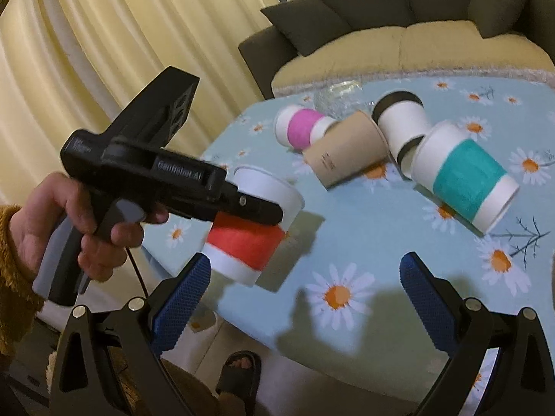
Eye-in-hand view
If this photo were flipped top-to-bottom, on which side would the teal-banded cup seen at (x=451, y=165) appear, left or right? Right
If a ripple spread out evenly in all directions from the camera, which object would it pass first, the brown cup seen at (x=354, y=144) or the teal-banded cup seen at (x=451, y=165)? The teal-banded cup
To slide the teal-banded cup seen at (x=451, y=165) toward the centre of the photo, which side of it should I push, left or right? Right
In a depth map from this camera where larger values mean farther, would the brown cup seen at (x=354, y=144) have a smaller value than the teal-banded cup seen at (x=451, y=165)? No
